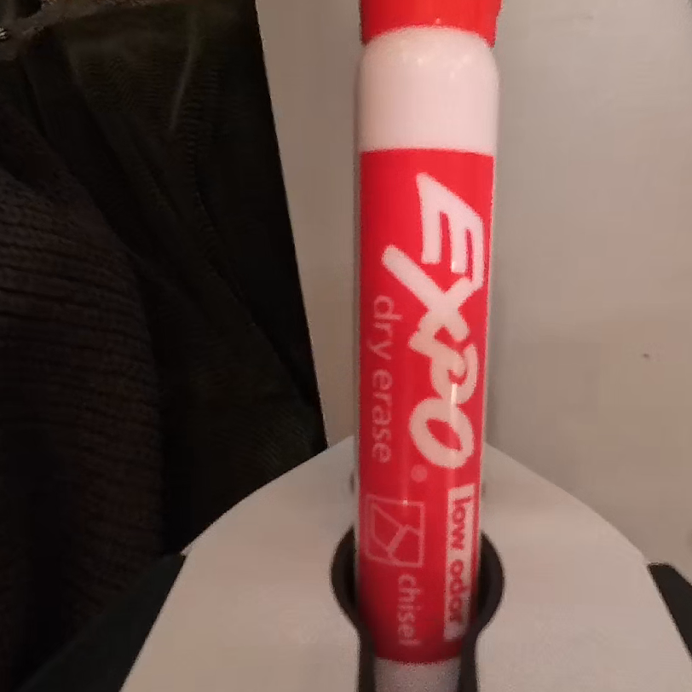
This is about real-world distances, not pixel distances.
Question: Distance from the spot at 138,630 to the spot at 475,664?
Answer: 1.6 inches

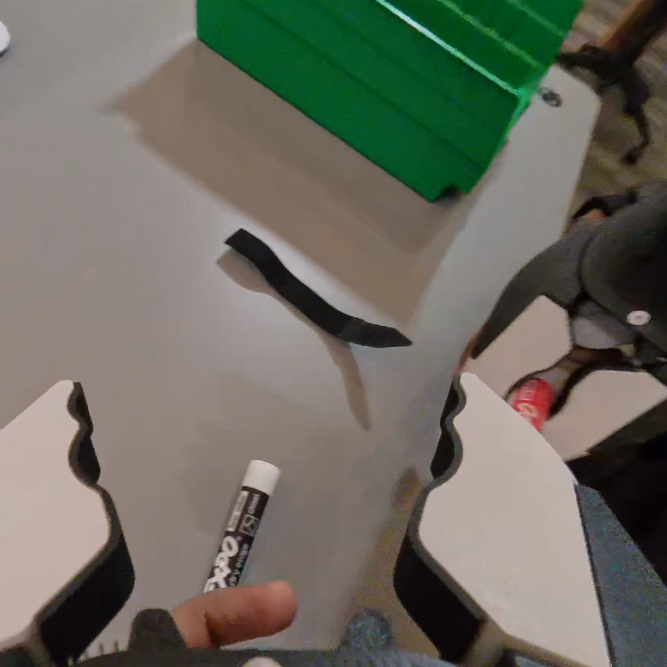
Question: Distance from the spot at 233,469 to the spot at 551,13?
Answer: 19.8 inches

